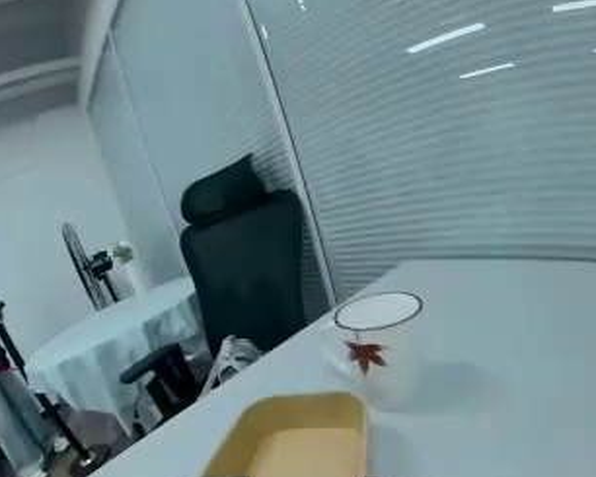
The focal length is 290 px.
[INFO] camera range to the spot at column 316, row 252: 957 mm
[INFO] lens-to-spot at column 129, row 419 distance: 876 mm
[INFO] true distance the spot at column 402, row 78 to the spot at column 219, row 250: 771 mm
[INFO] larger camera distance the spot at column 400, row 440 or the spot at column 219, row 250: the spot at column 219, row 250
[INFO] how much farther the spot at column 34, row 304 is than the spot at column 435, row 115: 1386 mm
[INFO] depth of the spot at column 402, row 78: 633 mm
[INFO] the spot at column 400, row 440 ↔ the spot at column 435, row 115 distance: 628 mm
